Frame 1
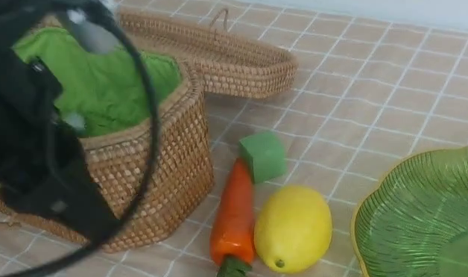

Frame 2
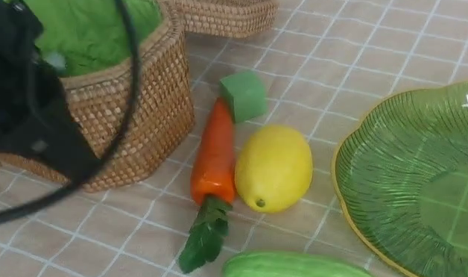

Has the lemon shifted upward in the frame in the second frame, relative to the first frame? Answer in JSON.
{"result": "yes"}
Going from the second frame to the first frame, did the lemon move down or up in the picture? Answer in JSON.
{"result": "down"}
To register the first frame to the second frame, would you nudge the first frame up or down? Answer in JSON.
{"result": "up"}
